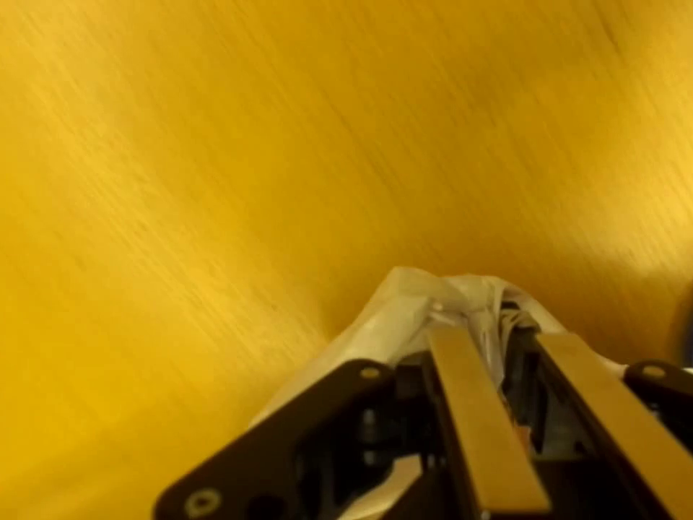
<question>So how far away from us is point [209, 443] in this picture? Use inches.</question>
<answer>13.7</answer>
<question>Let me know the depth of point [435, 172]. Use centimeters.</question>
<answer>25.5</answer>
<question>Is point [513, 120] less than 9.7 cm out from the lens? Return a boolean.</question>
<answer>false</answer>
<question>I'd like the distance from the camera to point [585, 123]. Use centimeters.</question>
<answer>23.3</answer>
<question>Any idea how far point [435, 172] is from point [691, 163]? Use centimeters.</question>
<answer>11.4</answer>
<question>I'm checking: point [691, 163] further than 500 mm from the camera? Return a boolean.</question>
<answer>false</answer>
